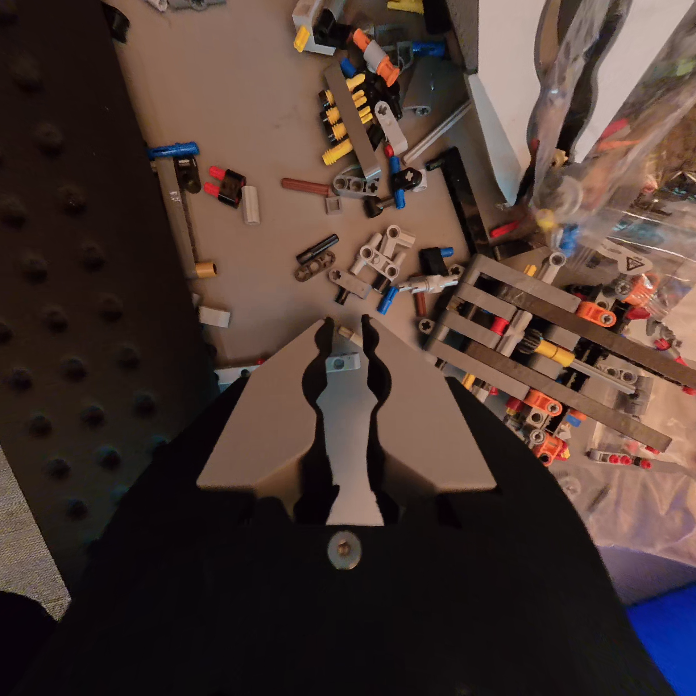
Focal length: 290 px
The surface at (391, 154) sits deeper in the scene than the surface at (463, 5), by 5.3 cm.
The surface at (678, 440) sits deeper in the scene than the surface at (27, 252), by 6.1 cm.
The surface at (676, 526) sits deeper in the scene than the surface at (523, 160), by 4.4 cm.
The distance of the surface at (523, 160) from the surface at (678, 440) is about 19.7 cm.
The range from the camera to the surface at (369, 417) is 16.9 cm.
